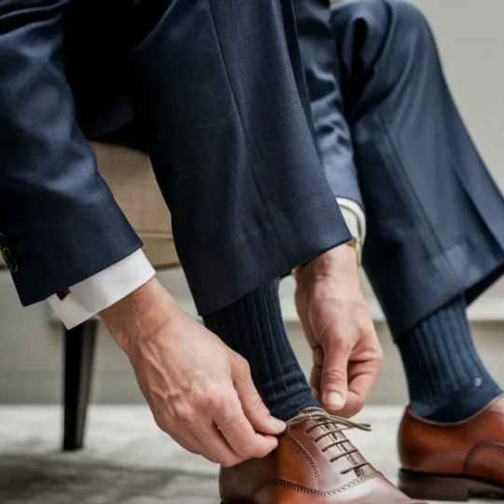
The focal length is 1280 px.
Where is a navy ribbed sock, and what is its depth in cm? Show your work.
Location: (264, 350)
Opposite edges: (239, 300), (297, 412)
Apparent span = √((297 − 239)² + (412 − 300)²) = 126 px
Physical span ≈ 11.4 cm
Depth = focal length × physical span ÷ apparent span = 1280 × 11.4 ÷ 126 = 115.8 cm
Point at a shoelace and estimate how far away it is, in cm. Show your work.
Location: (332, 431)
Opposite edges: (301, 410), (368, 462)
Apparent span = √((368 − 301)² + (462 − 410)²) = 85 px
Physical span ≈ 7.6 cm
Depth = focal length × physical span ÷ apparent span = 1280 × 7.6 ÷ 85 = 114.4 cm
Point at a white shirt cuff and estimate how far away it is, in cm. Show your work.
Location: (103, 289)
Opposite edges: (58, 315), (148, 263)
Apparent span = √((148 − 58)² + (315 − 263)²) = 104 px
Physical span ≈ 8.7 cm
Depth = focal length × physical span ÷ apparent span = 1280 × 8.7 ÷ 104 = 107.1 cm
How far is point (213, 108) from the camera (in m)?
1.077
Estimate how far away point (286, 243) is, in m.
1.075
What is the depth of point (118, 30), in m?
1.140
